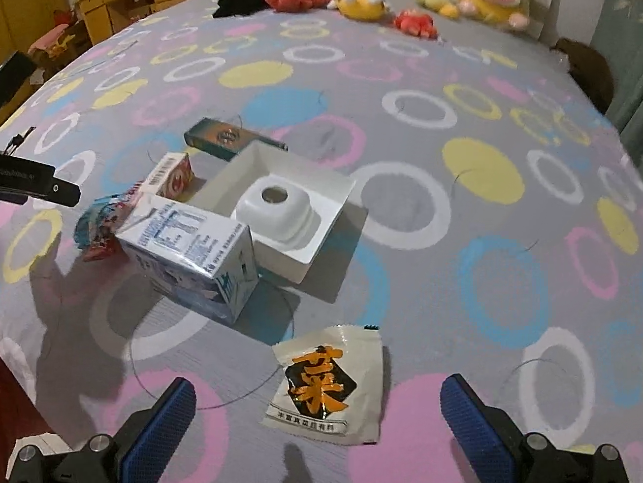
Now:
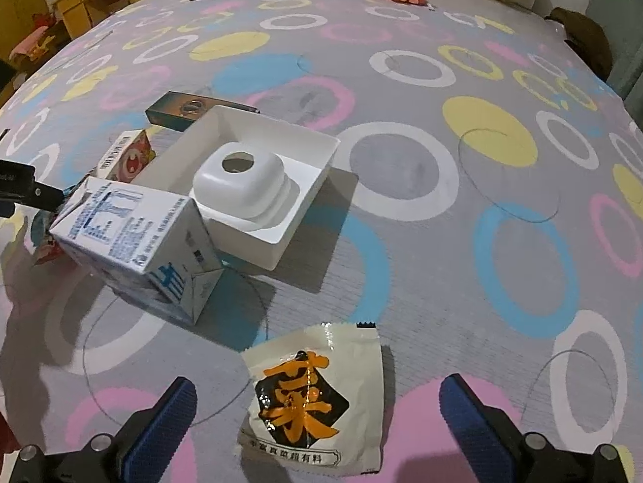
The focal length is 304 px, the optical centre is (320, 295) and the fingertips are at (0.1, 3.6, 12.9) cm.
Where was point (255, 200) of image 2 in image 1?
[288, 227]
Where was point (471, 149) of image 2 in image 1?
[464, 188]
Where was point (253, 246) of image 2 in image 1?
[287, 264]
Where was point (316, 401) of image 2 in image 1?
[331, 384]
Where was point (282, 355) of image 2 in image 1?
[305, 349]
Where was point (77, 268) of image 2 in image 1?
[123, 269]
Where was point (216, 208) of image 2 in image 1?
[257, 231]
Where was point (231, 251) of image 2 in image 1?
[267, 266]
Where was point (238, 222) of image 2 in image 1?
[274, 243]
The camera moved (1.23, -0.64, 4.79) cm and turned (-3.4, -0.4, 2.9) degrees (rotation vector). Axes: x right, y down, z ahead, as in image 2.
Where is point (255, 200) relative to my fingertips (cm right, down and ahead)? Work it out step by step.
Same point in image 1: (288, 227)
Lens distortion: small
Without the rotation = (288, 227) rotated by (3.4, 0.4, -2.9) degrees = (286, 210)
Parallax in x = 286 - 255 = 31 px
Pixels from centre = 286 - 320 = -34 px
Depth = (focal length × move right - pixels from centre × move ahead) / parallax = (304 × 1.23 - (-34) × 4.79) / 31 = (373.92 - (-162.86)) / 31 = 536.78 / 31 = 17.3 cm
Right of the camera ≈ -3.9 cm
Down from the camera ≈ -5.7 cm
From the fingertips = (right, down, depth) - fingertips = (-3.9, -5.7, 17.3) - (0.1, 3.6, 12.9) = (-4.0, -9.3, 4.4) cm
Between the fingers? no
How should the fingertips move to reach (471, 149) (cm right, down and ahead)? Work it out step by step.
Same point in image 1: (464, 188)
Lens distortion: too large to triangulate
Depth by eye ≈ 21.9 cm
Right of the camera ≈ 13.2 cm
Down from the camera ≈ -12.8 cm
From the fingertips = (right, down, depth) - fingertips = (13.2, -12.8, 21.9) - (0.1, 3.6, 12.9) = (13.1, -16.4, 9.0) cm
Between the fingers? no
